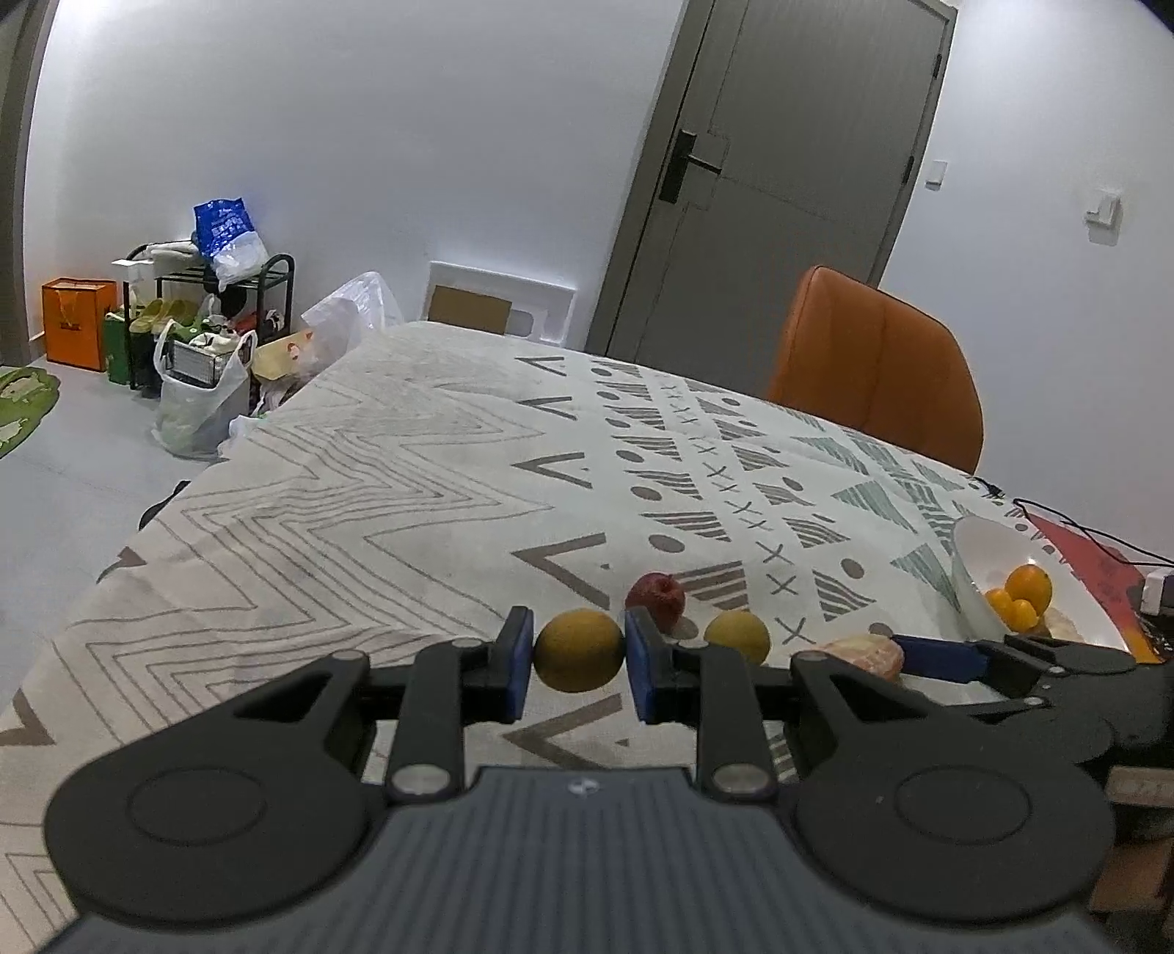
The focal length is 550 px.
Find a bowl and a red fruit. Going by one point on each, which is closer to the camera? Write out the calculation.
Bowl: pixel (988, 548), depth ≈ 32.5 cm
Red fruit: pixel (654, 591), depth ≈ 21.6 cm
Compare the depths: 21.6 < 32.5
Closer to the camera: red fruit
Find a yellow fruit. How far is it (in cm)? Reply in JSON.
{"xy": [1029, 581], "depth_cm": 28.8}
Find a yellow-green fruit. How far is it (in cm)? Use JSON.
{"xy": [739, 630], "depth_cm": 20.4}
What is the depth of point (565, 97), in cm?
127.0
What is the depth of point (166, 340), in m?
1.199
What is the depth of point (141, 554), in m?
0.164
